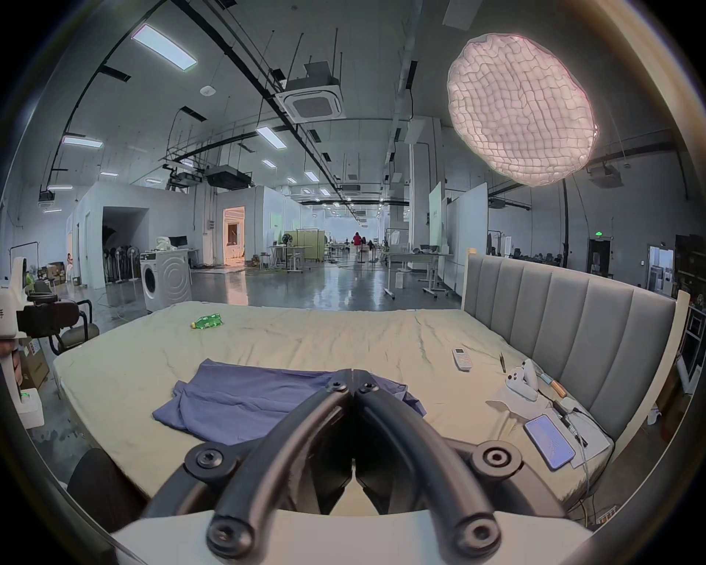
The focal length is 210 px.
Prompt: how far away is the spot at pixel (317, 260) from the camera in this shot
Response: The distance from the camera to the spot at pixel (317, 260) is 7.428 meters.

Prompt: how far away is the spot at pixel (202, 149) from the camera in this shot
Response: The distance from the camera to the spot at pixel (202, 149) is 4.082 meters.

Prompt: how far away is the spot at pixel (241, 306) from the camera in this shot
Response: The distance from the camera to the spot at pixel (241, 306) is 1.217 meters.

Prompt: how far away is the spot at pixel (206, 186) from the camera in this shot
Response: The distance from the camera to the spot at pixel (206, 186) is 6.032 meters.

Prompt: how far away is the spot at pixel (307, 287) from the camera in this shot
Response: The distance from the camera to the spot at pixel (307, 287) is 4.165 meters.

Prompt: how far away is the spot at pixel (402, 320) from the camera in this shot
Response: The distance from the camera to the spot at pixel (402, 320) is 1.064 meters.

